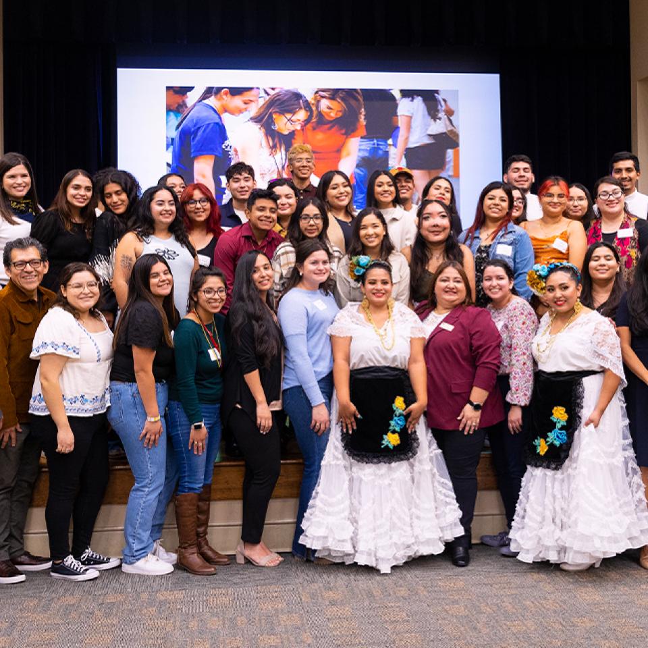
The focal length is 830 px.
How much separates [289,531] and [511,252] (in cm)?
180

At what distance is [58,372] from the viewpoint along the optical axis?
355cm

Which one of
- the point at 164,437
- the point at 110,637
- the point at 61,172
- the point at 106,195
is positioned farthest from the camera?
the point at 61,172

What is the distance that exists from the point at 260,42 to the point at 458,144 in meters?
2.02

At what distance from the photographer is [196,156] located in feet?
24.0

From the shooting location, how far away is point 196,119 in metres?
7.36

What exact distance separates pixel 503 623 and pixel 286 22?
5800 mm

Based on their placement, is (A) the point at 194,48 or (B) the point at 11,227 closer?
(B) the point at 11,227

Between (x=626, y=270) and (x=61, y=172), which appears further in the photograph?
(x=61, y=172)

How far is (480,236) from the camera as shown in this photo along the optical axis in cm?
444

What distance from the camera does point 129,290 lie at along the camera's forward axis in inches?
146

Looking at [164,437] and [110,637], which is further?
[164,437]

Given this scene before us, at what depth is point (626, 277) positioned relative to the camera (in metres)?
4.42

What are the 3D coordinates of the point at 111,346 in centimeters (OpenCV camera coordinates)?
(-95, 10, 372)

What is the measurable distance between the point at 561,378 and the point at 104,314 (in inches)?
88.4

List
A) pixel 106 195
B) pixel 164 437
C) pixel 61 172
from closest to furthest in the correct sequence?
pixel 164 437 < pixel 106 195 < pixel 61 172

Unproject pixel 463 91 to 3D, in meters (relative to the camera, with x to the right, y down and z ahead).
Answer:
(1.31, -2.18, 7.77)

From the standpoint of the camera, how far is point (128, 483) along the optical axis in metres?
3.93

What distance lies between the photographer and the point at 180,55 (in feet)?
24.4

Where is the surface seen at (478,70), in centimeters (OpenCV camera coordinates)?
(146, -240, 784)

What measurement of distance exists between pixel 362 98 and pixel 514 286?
12.5 ft

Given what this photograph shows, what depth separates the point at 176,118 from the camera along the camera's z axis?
736 centimetres

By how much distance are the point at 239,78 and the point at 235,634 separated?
5.54 meters
